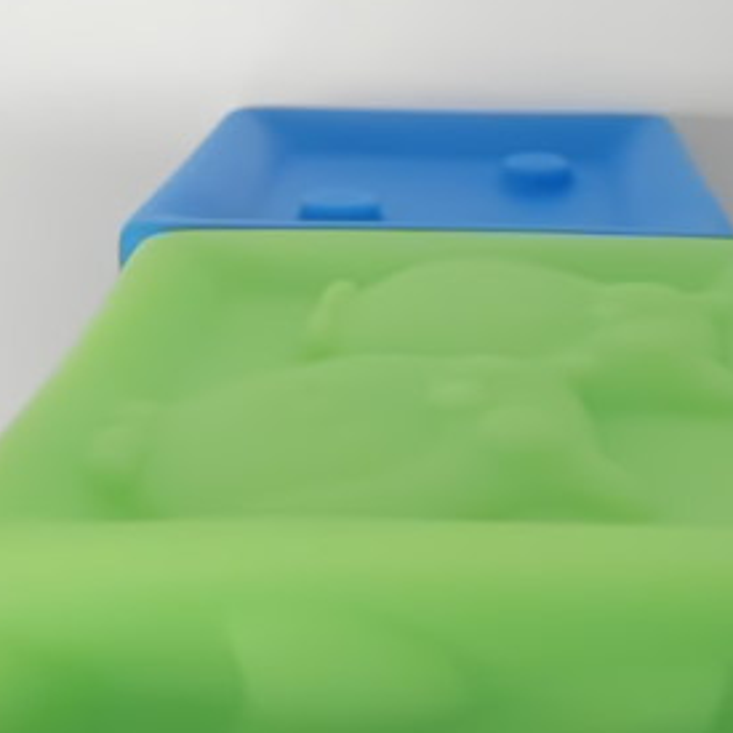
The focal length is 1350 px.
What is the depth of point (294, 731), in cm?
7.1
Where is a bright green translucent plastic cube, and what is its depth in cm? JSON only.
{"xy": [393, 558], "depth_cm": 6.8}
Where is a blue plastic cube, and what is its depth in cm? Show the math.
Location: (281, 166)
Edges: (164, 185), (691, 164)
Span in the image = sqrt((691 - 164)**2 + (185 - 164)**2) = 527 px
Physical span ~ 5.6 cm
Depth = focal length * physical span / span in the image = 1350 * 5.6 / 527 = 14.3 cm
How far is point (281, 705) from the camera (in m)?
0.07
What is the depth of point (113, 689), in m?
0.07
